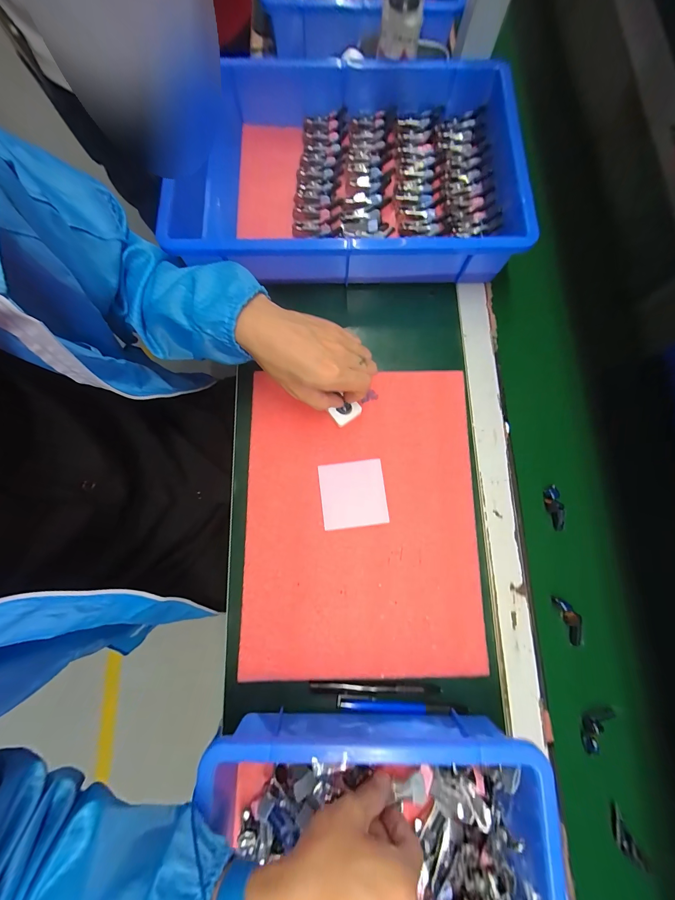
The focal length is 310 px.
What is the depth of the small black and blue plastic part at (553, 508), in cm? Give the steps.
Edges: (547, 486), (562, 530)
True size: about 5.6 cm
Size in the image = sqrt((562 - 547)^2 + (530 - 486)^2) = 46 px
Distance = focal length * true size / size in the image = 310 * 5.6 / 46 = 37.7 cm
